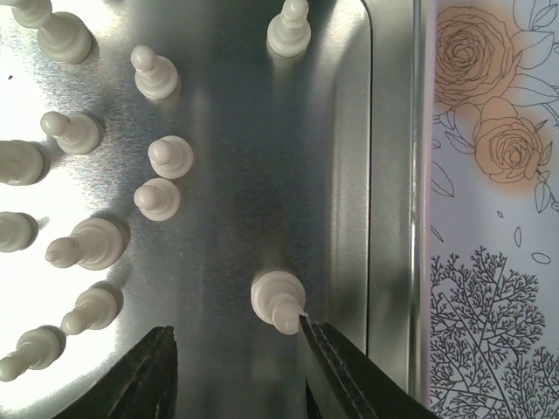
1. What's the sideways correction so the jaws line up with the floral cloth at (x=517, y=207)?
4.2 in right.
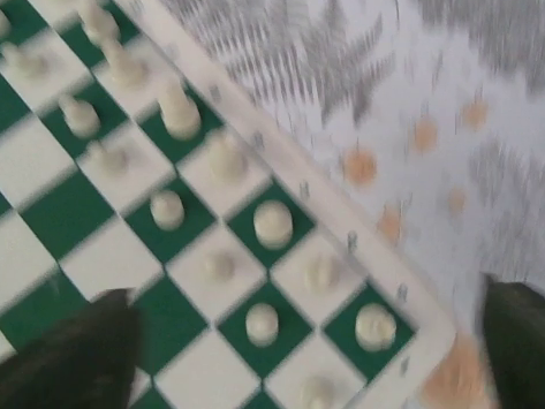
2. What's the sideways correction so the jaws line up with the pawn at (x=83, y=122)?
5.0 in left.
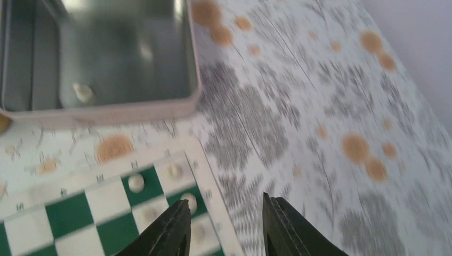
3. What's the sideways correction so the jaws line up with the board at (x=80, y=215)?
6.1 in left.
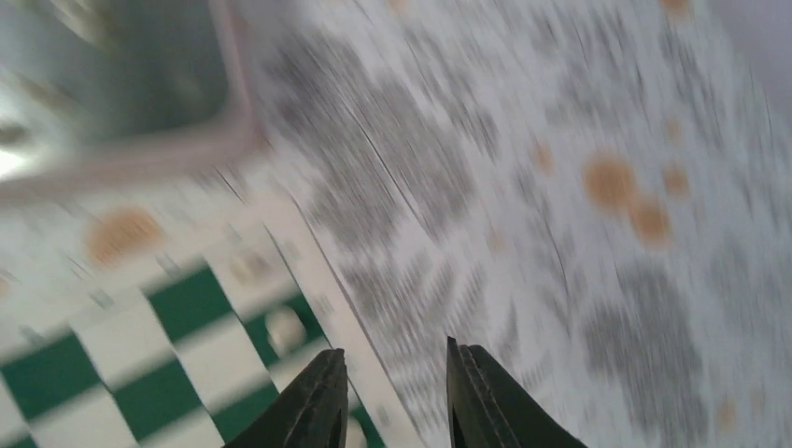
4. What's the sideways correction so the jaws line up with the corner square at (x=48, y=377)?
7.3 in left.
